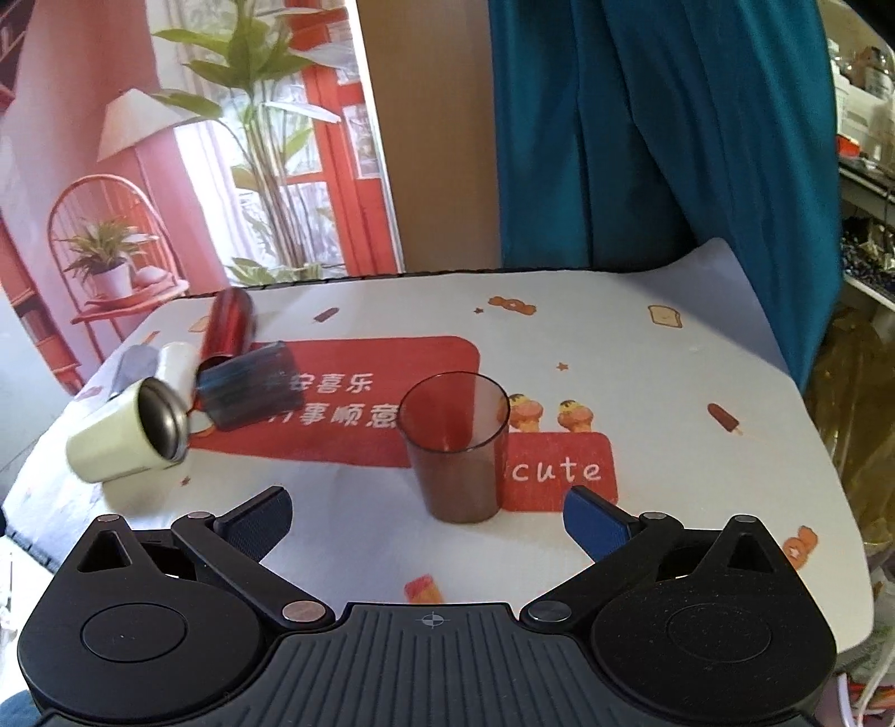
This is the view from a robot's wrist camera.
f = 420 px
Determine the physical width of the brown translucent cup at (455, 415). Report lengths in mm. Format: JSON
Answer:
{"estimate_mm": 59}
